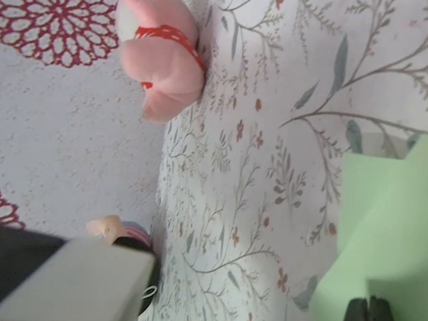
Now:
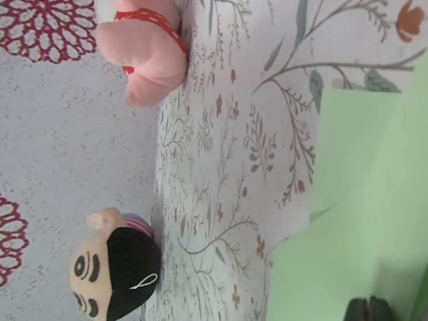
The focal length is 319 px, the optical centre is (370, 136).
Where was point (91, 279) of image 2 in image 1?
hidden
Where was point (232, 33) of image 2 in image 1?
[258, 63]
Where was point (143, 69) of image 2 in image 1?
[162, 85]
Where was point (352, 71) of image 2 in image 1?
[394, 131]
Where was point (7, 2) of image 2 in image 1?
[25, 6]
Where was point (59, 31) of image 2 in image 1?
[73, 36]
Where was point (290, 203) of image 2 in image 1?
[319, 243]
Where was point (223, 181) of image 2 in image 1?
[241, 206]
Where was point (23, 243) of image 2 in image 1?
hidden
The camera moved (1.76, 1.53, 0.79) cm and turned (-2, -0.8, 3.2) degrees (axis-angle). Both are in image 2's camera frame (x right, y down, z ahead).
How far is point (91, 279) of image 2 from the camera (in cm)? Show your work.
Match in image 1: hidden, so can't triangulate
Estimated depth ≈ 40.7 cm
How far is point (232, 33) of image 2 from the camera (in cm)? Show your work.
Match in image 1: (258, 63)
Lens distortion: small, but non-square pixels can throw off triangulation
Estimated depth ≈ 23.8 cm
